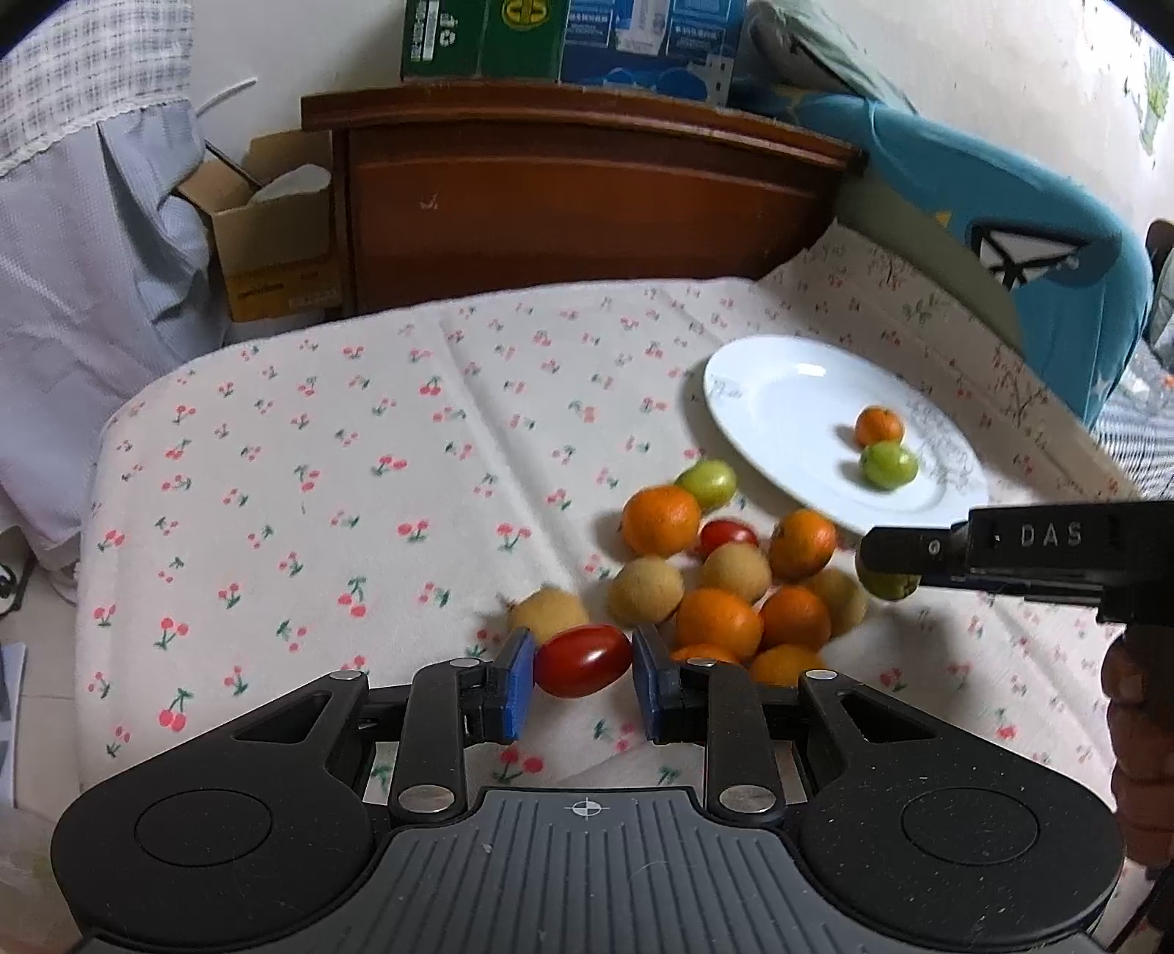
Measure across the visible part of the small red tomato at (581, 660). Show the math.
True span ≈ 1.9 cm
Edges: (571, 628), (592, 693)
Span in pixels = √((592 − 571)² + (693 − 628)²) = 68 px
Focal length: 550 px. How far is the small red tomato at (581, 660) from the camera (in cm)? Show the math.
Depth = focal length × true span ÷ span in pixels = 550 × 1.9 ÷ 68 = 15.4 cm
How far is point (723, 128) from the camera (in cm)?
36.1
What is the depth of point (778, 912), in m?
0.04
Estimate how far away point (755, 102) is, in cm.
52.5
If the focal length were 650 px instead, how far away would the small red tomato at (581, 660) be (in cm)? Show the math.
Depth = focal length × true span ÷ span in pixels = 650 × 1.9 ÷ 68 = 18.2 cm
